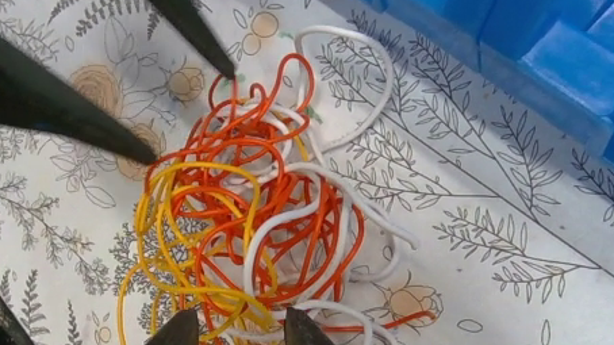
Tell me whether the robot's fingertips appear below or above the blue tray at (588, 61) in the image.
Below

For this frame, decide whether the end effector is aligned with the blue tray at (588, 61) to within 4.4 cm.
No

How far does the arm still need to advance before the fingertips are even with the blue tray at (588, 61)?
1.6 in

